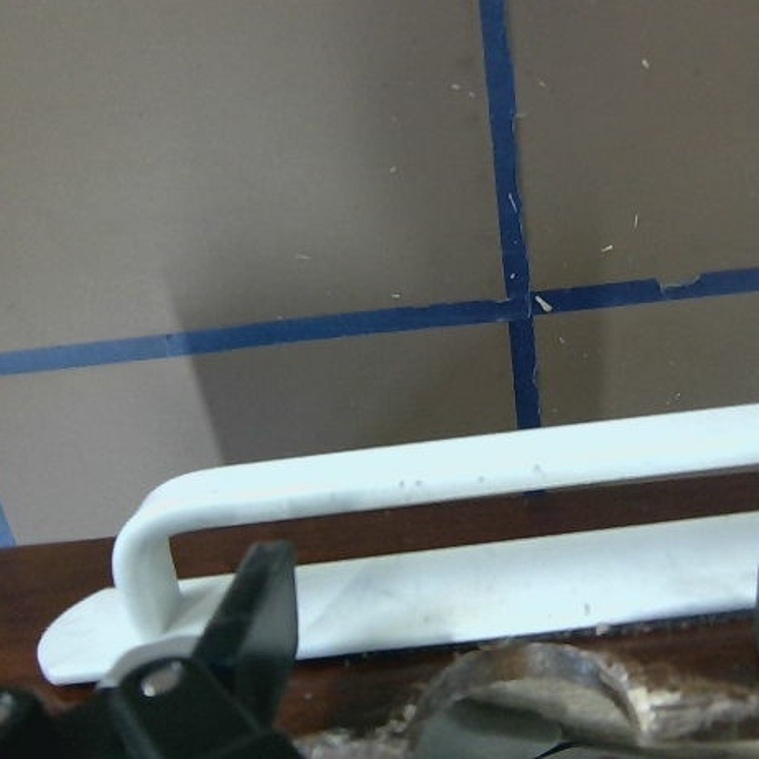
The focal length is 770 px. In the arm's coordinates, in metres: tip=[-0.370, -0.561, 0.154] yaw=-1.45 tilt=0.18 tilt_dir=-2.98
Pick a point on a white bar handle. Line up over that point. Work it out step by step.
White bar handle: pixel (522, 461)
Spot straight below the gripper: (502, 312)
Gap right in the image ≈ 0.000 m
Gap up in the image ≈ 0.016 m (measured parallel to the ground, though from here the point appears below the landing spot)
Image right, in the arm's axes = (cos(yaw), sin(yaw)) = (cos(-1.45), sin(-1.45)) = (0.121, -0.993)
Image up, in the arm's axes = (-sin(yaw), cos(yaw)) = (0.993, 0.121)
Move = gap right × image right + gap up × image up = 0.000 × (0.121, -0.993) + 0.016 × (0.993, 0.121) = (0.016, 0.002) m
New position = tip + move = (-0.370, -0.561) + (0.016, 0.002) = (-0.354, -0.559) m
Distance to move = √(0.016² + 0.002²) = 0.016 m
Lined up before the move (within 0.02 m)? 0.016 < 0.02, so yes
